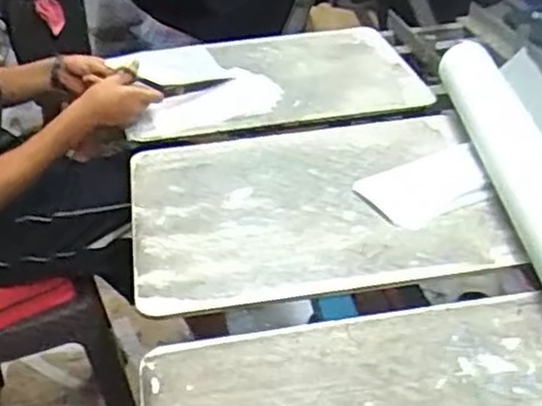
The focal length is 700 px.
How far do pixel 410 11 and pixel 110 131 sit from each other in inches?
52.53

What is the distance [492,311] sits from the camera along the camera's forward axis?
812 millimetres

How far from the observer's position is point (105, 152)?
4.063 ft

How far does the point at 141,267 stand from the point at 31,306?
0.47m

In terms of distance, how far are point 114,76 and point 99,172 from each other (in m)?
0.17

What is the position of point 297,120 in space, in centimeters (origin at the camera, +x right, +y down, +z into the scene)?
(4.7, -14.4, 123.3)

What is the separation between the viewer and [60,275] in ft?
4.25

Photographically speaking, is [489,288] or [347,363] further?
[489,288]

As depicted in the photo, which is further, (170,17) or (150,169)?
(170,17)

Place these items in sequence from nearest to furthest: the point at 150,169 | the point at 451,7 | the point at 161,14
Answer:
the point at 150,169 → the point at 161,14 → the point at 451,7

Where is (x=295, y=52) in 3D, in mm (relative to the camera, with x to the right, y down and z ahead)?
(53, -319, 1492)

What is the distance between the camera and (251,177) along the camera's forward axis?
1071 millimetres

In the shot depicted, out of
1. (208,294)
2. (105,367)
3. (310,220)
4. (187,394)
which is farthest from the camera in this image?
(105,367)

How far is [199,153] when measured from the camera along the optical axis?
114.9 centimetres

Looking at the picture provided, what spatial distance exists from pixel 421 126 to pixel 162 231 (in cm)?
49.0

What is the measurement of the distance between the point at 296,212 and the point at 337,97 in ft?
1.16

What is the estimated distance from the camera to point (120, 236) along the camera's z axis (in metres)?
1.29

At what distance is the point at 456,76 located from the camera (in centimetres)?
125.7

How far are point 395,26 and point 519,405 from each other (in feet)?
3.45

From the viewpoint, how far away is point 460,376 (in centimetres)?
73.6

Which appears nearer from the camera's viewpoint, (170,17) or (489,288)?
(489,288)

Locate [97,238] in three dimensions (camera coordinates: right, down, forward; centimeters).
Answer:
(-32.1, 6.6, 128.6)

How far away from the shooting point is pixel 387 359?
0.75 meters
